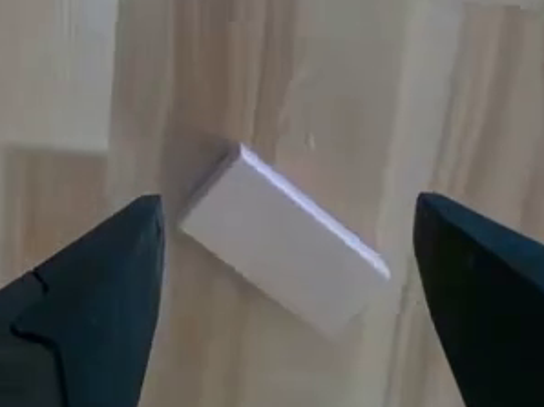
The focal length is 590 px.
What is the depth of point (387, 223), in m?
0.20
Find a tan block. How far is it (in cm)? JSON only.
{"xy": [283, 241], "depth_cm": 18.1}
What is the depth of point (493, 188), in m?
0.20
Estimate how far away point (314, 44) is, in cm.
18.2
